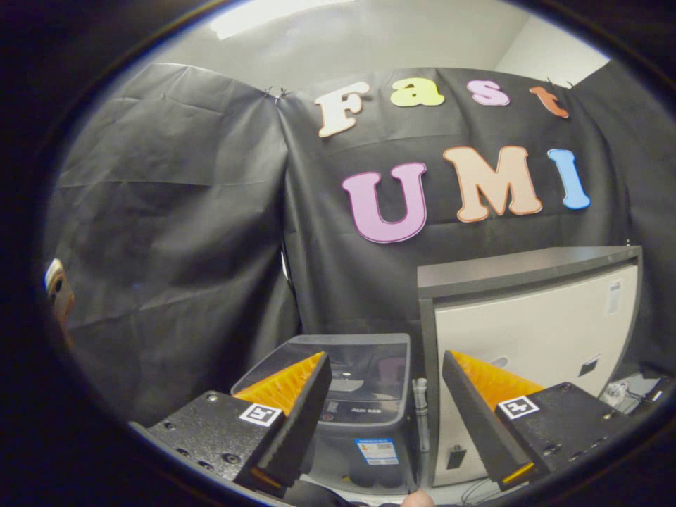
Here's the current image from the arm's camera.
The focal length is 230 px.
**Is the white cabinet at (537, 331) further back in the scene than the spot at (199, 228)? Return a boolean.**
false

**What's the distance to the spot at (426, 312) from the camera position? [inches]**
Somewhere near 8.9 in.

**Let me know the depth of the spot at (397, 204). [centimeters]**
Close to 69.8 cm.

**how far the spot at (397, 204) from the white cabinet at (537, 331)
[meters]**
That's roughly 0.594 m.

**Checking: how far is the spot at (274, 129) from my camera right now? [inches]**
33.2 in or so.

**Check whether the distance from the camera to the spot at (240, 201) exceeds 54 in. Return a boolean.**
false

